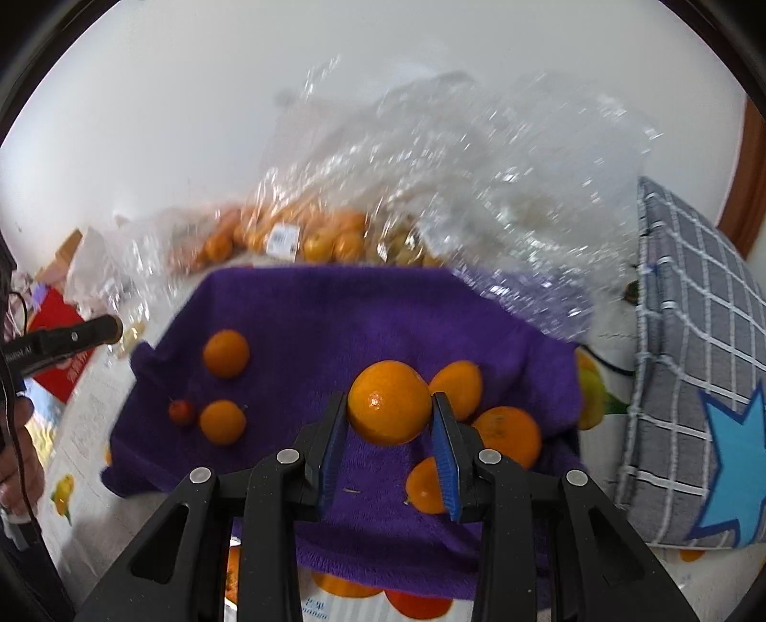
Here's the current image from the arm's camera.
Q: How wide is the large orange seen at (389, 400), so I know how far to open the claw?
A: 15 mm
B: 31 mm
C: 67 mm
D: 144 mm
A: B
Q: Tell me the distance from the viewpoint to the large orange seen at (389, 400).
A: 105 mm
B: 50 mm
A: A
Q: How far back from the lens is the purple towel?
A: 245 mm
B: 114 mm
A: A
